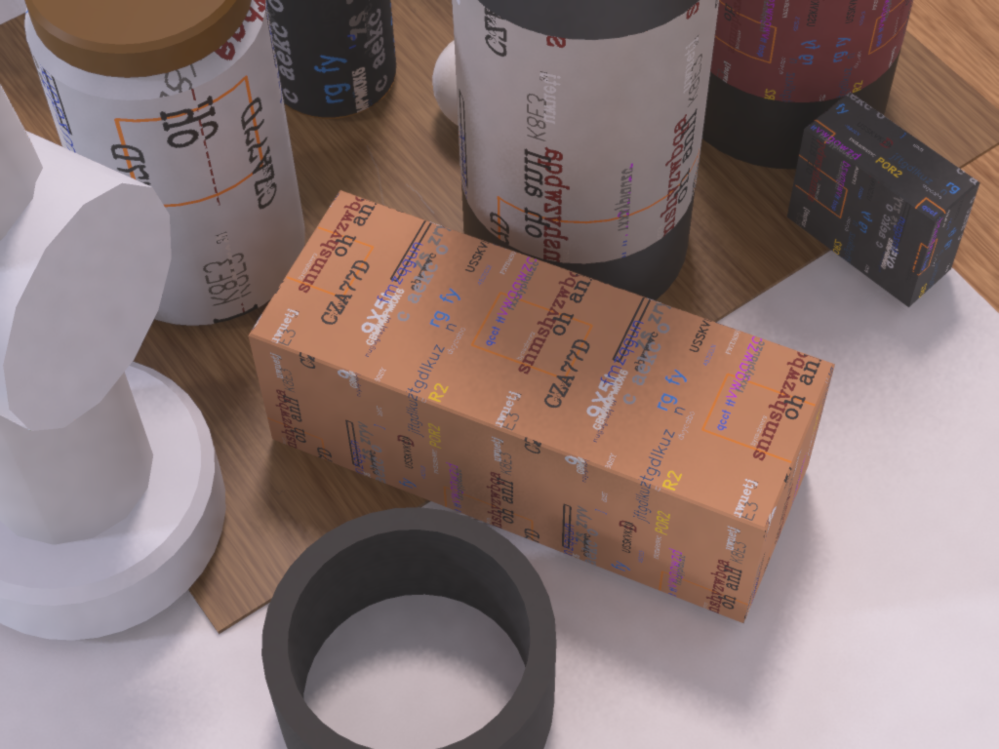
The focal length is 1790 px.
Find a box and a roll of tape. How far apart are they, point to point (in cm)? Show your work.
Box: at (880, 198), depth ≈ 65.3 cm
Roll of tape: at (400, 569), depth ≈ 60.5 cm
Difference in the image plane ≈ 21.6 cm
Depth difference = 65.3 - 60.5 = 4.8 cm
Distance = √(difference in the image plane² + depth difference²) = √(21.6² + 4.8²) = 22.1 cm
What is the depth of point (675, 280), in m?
0.691
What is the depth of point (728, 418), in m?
0.576
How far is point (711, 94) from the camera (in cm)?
70.4
